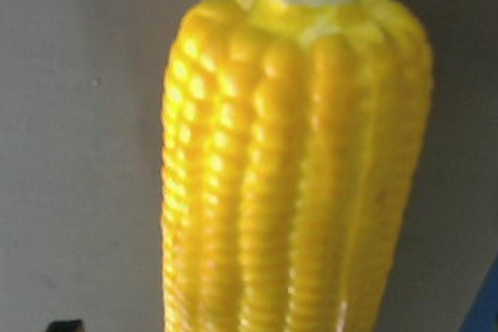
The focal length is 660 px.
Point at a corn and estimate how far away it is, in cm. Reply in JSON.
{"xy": [299, 77], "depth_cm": 10.9}
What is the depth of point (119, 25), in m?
0.15
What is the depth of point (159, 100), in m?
0.16
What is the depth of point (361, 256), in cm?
12.5
